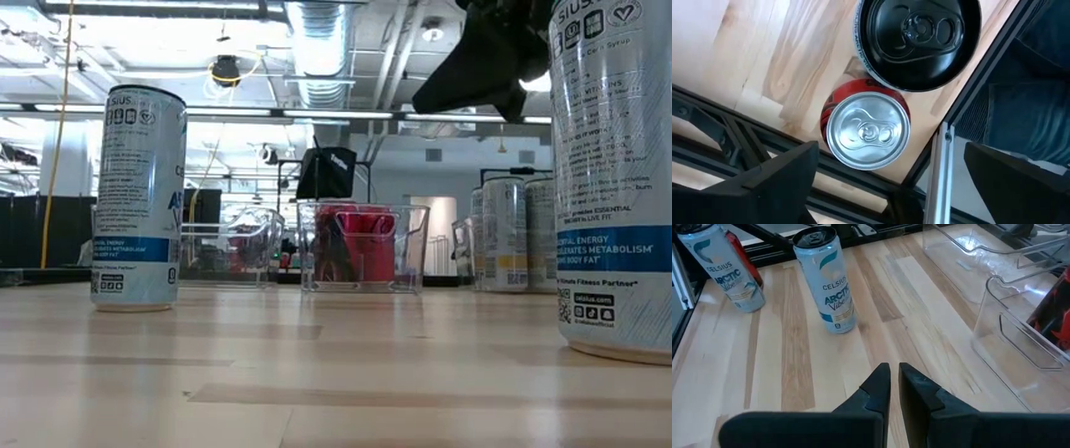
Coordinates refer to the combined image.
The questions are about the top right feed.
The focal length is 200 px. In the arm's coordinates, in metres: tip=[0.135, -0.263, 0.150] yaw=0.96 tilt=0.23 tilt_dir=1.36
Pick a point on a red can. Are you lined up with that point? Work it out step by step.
Red can: pixel (865, 129)
Going straight down, the gripper lands at: (882, 135)
Gap right in the image ≈ -0.010 m
Gap up in the image ≈ 0.004 m
Image right, in the arm's axes = (cos(yaw), sin(yaw)) = (cos(0.96), sin(0.96)) = (0.574, 0.819)
Image up, in the arm's axes = (-sin(yaw), cos(yaw)) = (-0.819, 0.574)
Move = gap right × image right + gap up × image up = -0.010 × (0.574, 0.819) + 0.004 × (-0.819, 0.574) = (-0.009, -0.006) m
Goal = tip + move = (0.135, -0.263) + (-0.009, -0.006) = (0.126, -0.269) m
Distance to move = √((-0.009)² + (-0.006)²) = 0.011 m
Lined up (within 0.02 m)? 0.011 < 0.02, so yes
